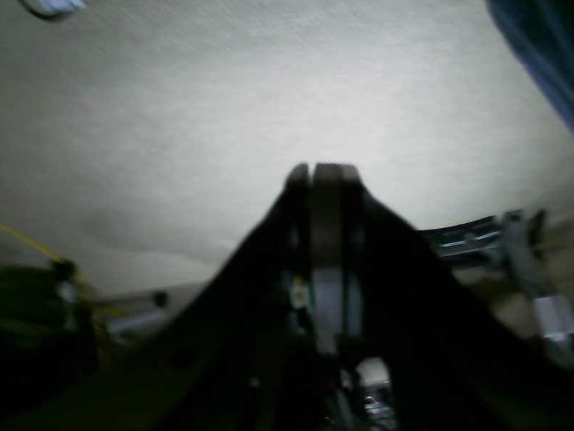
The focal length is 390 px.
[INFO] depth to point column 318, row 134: 108.3 centimeters
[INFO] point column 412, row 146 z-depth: 116.1 centimeters
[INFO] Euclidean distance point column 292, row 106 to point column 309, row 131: 10.1 centimeters
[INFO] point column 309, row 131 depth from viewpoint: 107.0 centimeters
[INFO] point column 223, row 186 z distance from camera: 122.1 centimeters
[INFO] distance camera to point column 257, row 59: 87.8 centimeters
